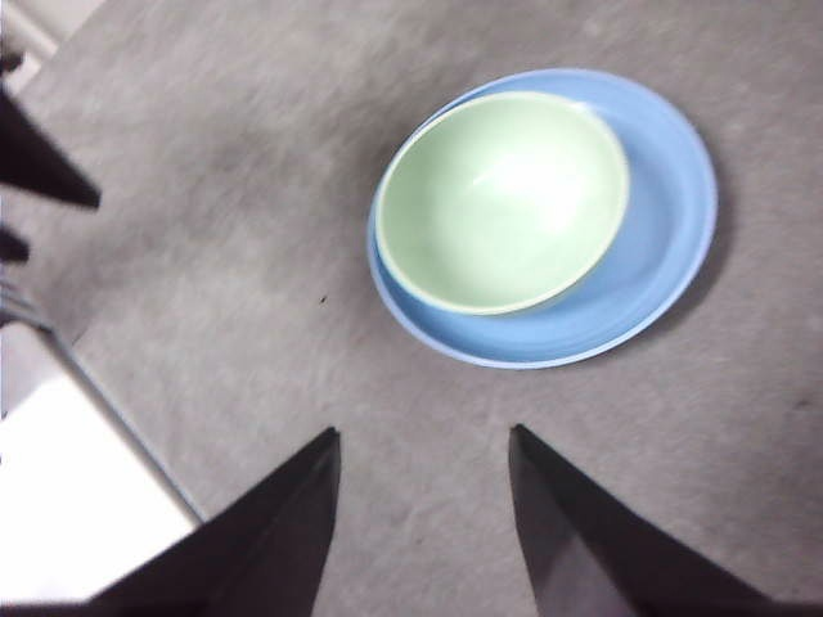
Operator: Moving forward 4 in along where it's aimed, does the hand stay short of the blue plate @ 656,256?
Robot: yes
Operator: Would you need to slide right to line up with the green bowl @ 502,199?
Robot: yes
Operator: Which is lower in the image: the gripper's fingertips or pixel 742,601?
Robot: pixel 742,601
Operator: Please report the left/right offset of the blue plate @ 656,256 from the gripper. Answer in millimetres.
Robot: right: 129 mm
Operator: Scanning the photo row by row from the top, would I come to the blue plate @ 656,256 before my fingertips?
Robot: yes
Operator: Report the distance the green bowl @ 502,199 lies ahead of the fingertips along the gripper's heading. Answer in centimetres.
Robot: approx. 26.4 cm
